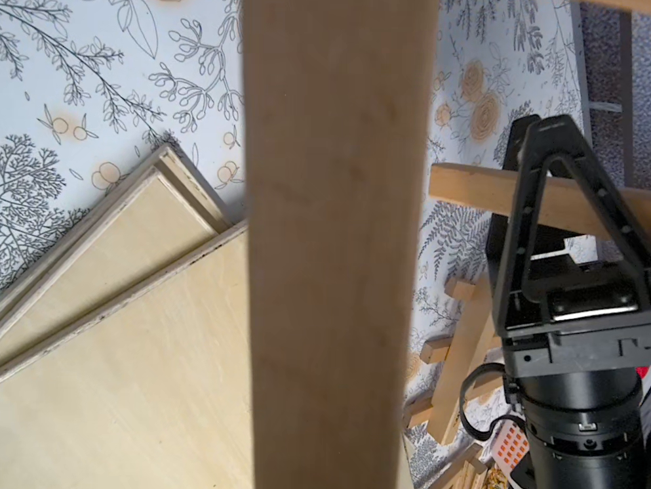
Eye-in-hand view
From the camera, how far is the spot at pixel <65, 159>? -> 22.3 cm
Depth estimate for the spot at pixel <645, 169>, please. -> 56.1 cm
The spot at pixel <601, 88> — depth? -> 52.1 cm
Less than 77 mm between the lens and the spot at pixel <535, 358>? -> Nope
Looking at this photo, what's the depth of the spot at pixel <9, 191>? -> 21.2 cm
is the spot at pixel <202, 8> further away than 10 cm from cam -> Yep
